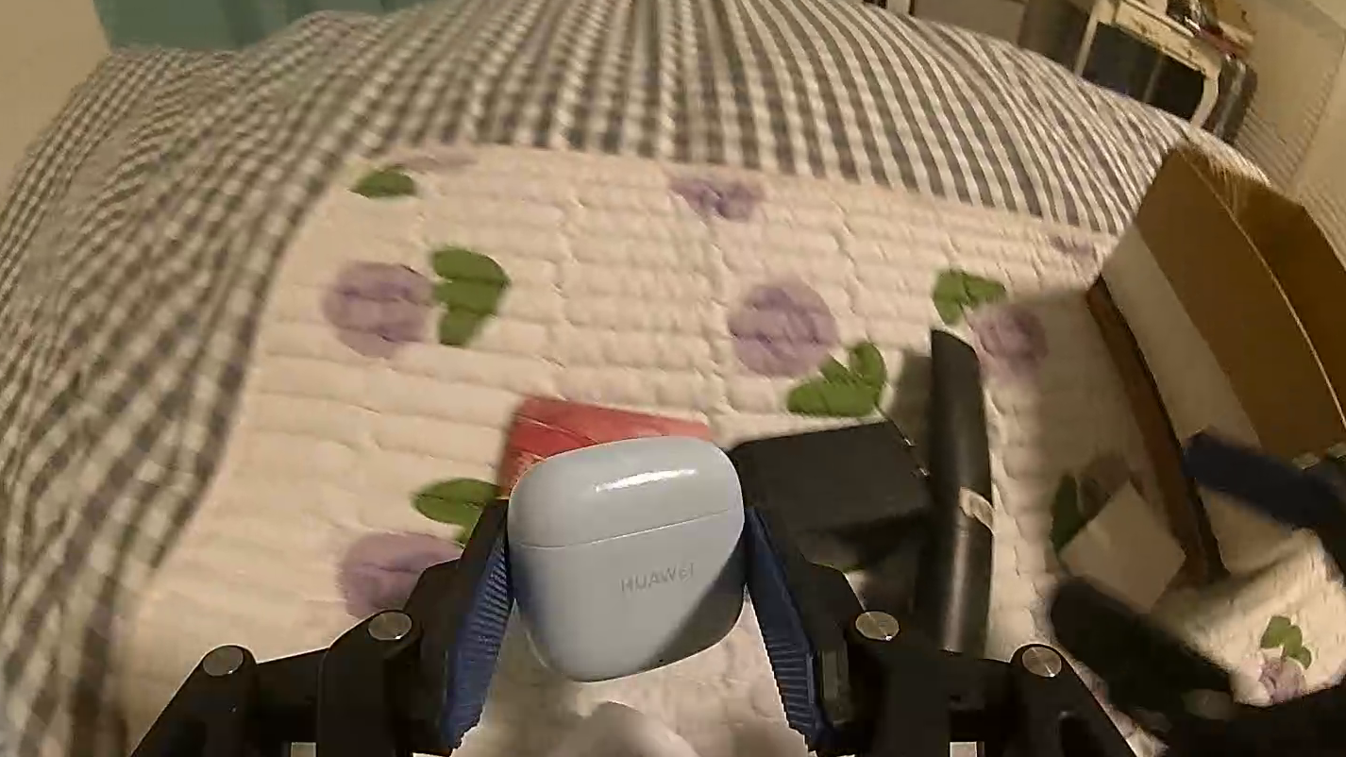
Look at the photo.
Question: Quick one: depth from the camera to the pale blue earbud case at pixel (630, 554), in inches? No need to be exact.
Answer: 4

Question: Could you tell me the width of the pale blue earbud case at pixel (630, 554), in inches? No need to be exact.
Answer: 2

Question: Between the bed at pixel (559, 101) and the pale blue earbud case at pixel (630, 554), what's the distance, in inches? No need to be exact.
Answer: 10

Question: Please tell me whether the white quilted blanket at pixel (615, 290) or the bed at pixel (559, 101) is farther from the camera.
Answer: bed

